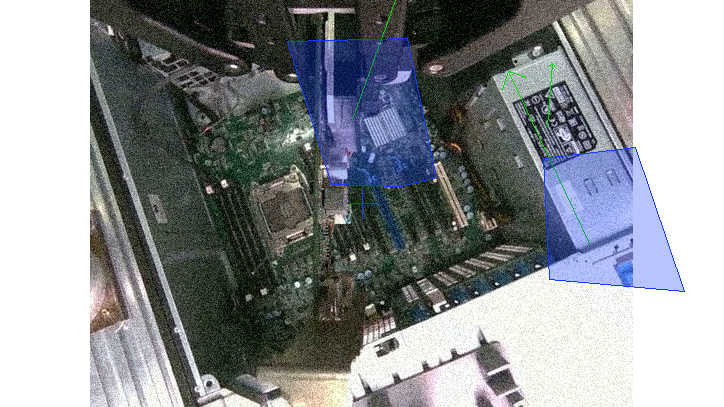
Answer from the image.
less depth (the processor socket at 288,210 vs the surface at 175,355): surface at 175,355
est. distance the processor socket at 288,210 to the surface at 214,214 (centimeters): 10
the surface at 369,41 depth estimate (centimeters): 9
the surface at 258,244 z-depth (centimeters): 42
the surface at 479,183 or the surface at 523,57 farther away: surface at 479,183
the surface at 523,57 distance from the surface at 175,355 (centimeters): 39
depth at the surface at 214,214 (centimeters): 43
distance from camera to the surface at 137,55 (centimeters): 39
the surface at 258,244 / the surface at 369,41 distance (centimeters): 37
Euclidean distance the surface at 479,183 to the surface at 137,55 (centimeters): 44
